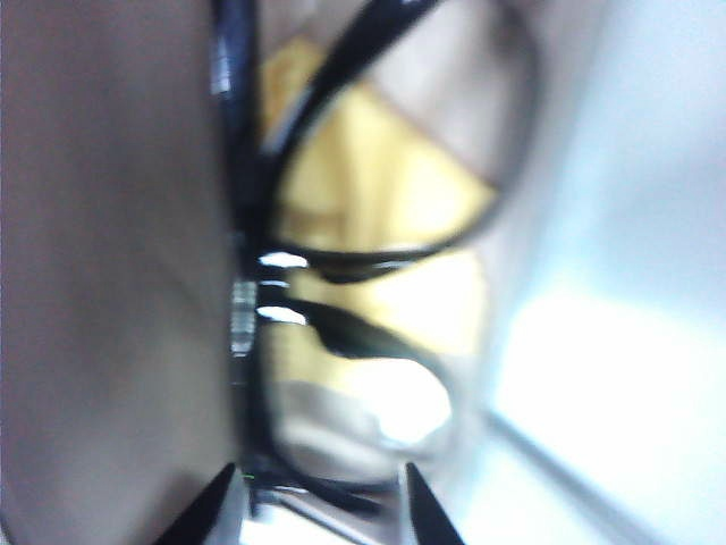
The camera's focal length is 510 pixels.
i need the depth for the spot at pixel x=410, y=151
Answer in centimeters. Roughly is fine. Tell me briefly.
The spot at pixel x=410, y=151 sits 11cm from the camera.
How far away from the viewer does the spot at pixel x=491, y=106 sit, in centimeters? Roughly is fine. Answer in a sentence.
Looking through the camera, the spot at pixel x=491, y=106 is about 10cm away.
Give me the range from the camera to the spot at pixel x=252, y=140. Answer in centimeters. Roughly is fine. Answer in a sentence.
Seen from the camera, the spot at pixel x=252, y=140 lies at a depth of 12cm.
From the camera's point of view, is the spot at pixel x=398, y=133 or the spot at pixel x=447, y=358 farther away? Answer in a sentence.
Given the spot at pixel x=447, y=358 and the spot at pixel x=398, y=133, the farther one from the lens is the spot at pixel x=447, y=358.
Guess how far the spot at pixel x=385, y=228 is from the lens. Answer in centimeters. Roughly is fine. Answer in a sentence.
The distance between the lens and the spot at pixel x=385, y=228 is 12cm.
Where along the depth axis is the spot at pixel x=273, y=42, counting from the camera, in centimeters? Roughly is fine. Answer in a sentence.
Measured from the camera, the spot at pixel x=273, y=42 is 11cm away.
